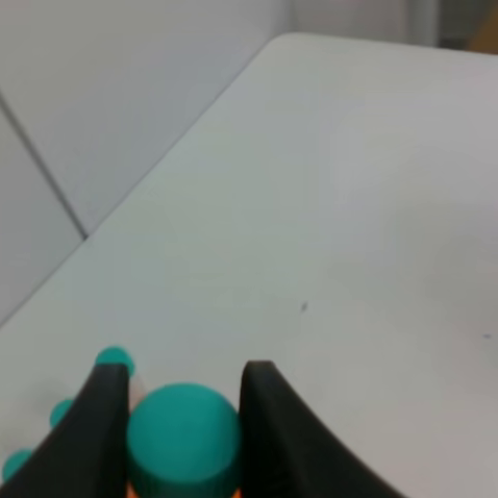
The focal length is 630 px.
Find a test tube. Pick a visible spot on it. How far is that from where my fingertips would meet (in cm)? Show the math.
Where the fingertips would meet: at (187, 406), depth ≈ 12.4 cm
Test tube: at (184, 439), depth ≈ 10.7 cm
Ahead = object depth - fingertip depth = 10.7 - 12.4 = -1.7 cm
Right of the fingertips ≈ -0.1 cm
Down from the fingertips ≈ 0.1 cm
Distance = √(ahead² + right² + down²) = √((-1.7)² + (-0.1)² + 0.1²) = 1.7 cm
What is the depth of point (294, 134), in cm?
61.9
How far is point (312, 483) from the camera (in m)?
0.08
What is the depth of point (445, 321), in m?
0.43
